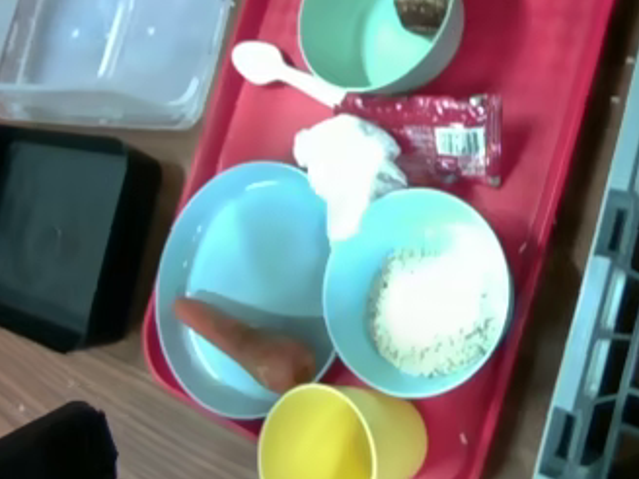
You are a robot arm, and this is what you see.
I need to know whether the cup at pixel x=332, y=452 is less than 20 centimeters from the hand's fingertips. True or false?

false

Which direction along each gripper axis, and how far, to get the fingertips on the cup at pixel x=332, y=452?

4.3 centimeters to the left, 21.6 centimeters down, 20.6 centimeters forward

